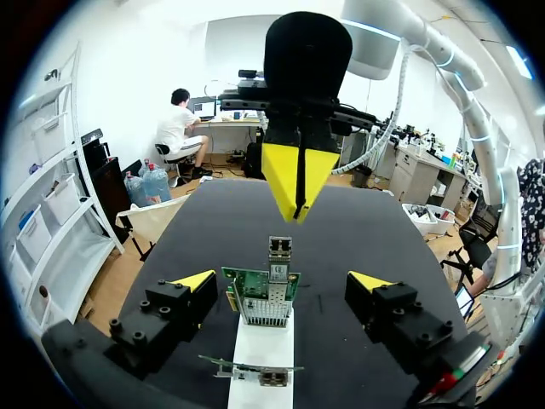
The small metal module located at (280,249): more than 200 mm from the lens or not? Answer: No
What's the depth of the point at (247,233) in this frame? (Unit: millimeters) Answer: Around 387 mm
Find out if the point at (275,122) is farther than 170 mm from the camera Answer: No
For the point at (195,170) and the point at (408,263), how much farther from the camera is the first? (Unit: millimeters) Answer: Around 1953 mm
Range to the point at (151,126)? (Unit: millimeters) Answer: Around 1815 mm
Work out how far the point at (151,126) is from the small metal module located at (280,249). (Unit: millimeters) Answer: Around 2729 mm
